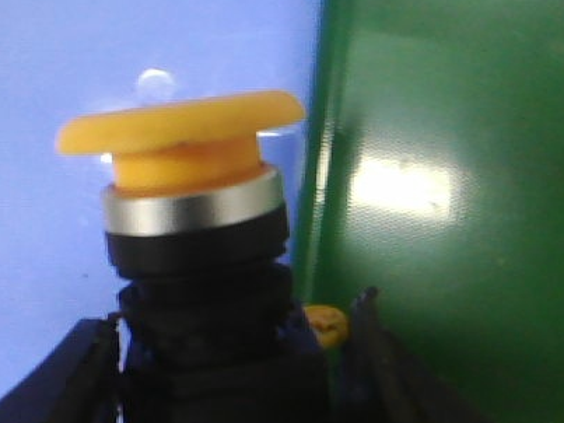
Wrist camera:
Q: what is distance of the point at x=196, y=125 to the camera
Answer in inches. Just the number.
A: 4.0
Q: How far away does the point at x=70, y=324 sit from the point where this was shot in inches? Just the number.
A: 10.5
Q: Give me the depth of the point at x=115, y=320. Answer in inches. Just the number.
A: 4.8
Q: So how far is the point at x=196, y=125 from the point at x=115, y=320 in inches? Just the number.
A: 1.7
Q: Tell me the distance from the camera to the point at x=130, y=207. Answer in inches. Just the number.
A: 4.2
Q: From this vantage point, how far off is the point at x=219, y=196 in inches? Just the number.
A: 4.1
